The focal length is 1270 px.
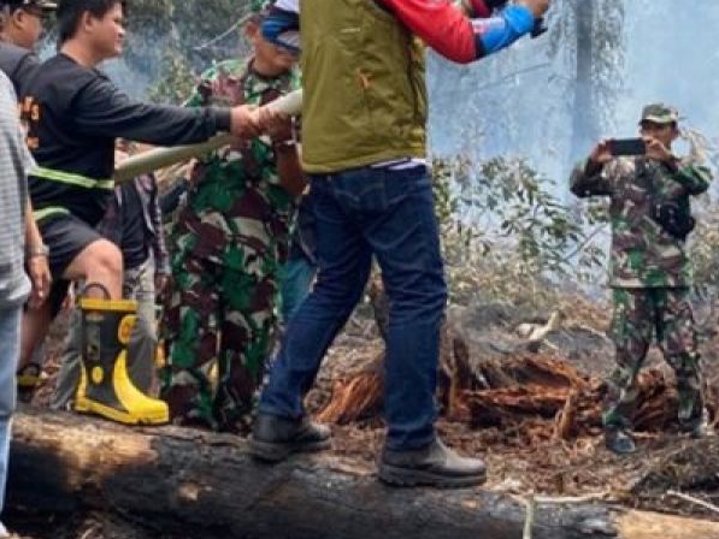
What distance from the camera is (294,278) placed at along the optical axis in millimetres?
5245

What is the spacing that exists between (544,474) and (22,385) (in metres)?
2.74

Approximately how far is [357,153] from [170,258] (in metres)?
1.49

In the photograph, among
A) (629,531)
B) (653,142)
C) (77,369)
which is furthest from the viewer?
(653,142)

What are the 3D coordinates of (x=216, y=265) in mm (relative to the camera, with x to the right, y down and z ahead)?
(-551, -17, 4882)

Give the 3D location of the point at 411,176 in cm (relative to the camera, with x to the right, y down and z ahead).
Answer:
(15, -28, 377)

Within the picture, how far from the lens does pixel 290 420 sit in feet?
13.2

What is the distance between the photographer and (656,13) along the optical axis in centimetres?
3212

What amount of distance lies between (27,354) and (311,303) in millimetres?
1446

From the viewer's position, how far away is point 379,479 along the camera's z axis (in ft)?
12.7

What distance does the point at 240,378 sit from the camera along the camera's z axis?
493 cm

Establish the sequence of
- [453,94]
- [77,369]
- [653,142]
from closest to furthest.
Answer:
[77,369]
[653,142]
[453,94]

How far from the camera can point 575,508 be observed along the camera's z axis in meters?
3.69

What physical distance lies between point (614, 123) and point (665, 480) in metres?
17.9

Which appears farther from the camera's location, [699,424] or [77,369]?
[699,424]

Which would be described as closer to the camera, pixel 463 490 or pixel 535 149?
pixel 463 490

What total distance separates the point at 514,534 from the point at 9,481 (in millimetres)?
1799

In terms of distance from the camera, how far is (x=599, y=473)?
638cm

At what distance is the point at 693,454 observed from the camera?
19.9ft

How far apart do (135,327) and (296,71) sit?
1.27 meters

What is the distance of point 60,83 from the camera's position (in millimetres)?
4586

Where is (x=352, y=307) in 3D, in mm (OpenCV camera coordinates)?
(-23, 119, 4008)

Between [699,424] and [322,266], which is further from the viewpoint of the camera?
[699,424]
